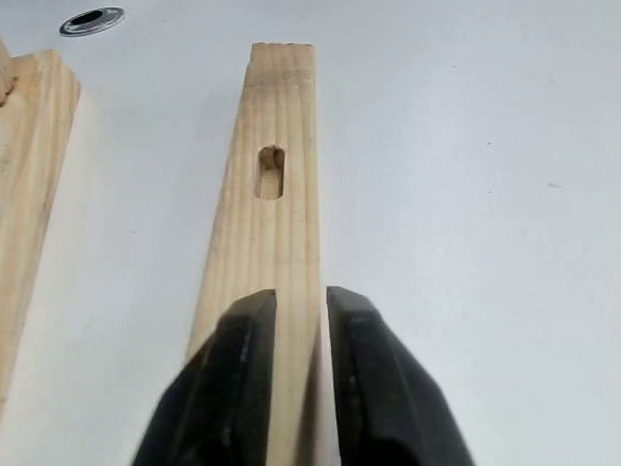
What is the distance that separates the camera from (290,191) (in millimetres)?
130

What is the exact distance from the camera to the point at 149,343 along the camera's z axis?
117 mm

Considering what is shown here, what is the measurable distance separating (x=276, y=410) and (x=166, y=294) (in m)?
0.07

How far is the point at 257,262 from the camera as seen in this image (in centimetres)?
11.3

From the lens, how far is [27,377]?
0.11 metres

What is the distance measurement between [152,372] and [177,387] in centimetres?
6.1

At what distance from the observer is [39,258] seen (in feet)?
0.47

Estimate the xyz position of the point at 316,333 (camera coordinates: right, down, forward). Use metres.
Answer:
(0.002, 0.032, 0.099)

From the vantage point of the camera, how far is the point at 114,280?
13.3cm

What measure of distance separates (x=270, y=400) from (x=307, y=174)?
87mm

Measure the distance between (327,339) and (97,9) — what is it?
1.150 feet

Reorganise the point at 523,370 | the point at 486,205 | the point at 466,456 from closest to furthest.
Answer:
the point at 466,456 < the point at 523,370 < the point at 486,205

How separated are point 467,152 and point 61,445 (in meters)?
0.20

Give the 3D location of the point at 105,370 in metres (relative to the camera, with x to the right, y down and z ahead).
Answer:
(-0.073, 0.049, 0.112)

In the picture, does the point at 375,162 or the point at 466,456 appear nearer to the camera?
the point at 466,456

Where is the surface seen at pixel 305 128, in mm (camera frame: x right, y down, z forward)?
(-2, -46, 148)

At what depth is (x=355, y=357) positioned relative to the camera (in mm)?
63

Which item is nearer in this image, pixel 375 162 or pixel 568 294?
pixel 568 294

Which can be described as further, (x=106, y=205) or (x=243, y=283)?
(x=106, y=205)

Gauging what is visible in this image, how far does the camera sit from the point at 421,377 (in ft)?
0.20

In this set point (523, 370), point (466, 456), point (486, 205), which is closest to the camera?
point (466, 456)

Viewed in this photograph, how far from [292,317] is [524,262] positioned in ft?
0.31

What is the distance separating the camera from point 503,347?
0.354ft
